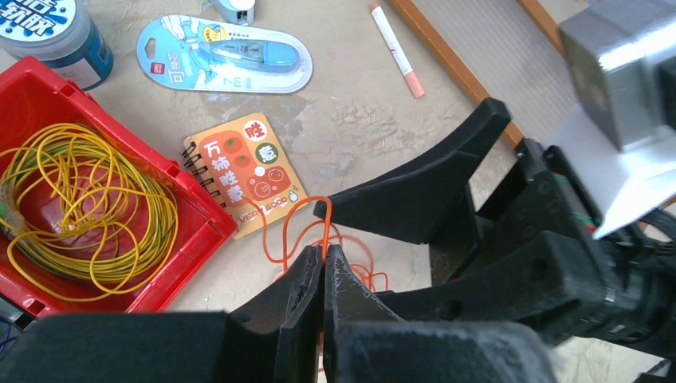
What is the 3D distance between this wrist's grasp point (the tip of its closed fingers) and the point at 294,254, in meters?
0.19

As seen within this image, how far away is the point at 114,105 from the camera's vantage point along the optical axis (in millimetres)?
312

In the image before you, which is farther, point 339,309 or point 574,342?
point 574,342

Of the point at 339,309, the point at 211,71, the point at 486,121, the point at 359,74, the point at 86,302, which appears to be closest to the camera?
the point at 339,309

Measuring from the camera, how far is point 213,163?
12.40 inches

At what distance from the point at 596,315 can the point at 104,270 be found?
30.7 centimetres

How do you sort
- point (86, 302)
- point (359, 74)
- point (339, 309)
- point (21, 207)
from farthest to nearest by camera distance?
point (359, 74)
point (21, 207)
point (86, 302)
point (339, 309)

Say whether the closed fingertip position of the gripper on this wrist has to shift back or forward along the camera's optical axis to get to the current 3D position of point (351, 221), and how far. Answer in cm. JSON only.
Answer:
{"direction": "forward", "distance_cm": 6.9}

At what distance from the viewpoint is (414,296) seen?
0.442ft

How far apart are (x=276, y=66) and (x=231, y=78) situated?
46 millimetres

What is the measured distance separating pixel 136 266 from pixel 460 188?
0.794 feet

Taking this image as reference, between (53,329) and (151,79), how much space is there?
1.158ft

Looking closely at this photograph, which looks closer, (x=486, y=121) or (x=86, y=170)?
(x=486, y=121)

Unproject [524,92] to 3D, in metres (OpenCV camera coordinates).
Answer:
(0.236, -0.132, 0.442)

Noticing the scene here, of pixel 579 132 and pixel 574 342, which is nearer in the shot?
pixel 579 132

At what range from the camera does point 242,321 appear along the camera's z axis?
0.07 metres

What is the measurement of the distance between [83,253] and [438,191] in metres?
0.28

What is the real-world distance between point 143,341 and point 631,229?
7.47 inches

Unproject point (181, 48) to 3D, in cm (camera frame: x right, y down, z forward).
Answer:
(-16.0, -14.5, 33.6)

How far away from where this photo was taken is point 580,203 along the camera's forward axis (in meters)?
0.13

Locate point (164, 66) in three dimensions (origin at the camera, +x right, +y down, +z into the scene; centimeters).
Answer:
(-17.2, -12.3, 32.8)

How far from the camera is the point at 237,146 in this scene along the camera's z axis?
325 millimetres

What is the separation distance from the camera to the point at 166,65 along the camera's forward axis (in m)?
0.33

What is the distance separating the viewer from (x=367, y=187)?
201 millimetres

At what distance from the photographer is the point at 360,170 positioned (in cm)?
36.7

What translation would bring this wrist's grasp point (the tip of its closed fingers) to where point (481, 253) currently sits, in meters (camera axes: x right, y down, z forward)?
(0.074, 0.003, 0.016)

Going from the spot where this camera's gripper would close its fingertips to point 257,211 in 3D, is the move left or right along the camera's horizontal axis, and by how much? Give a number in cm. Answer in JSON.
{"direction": "left", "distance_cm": 7.2}
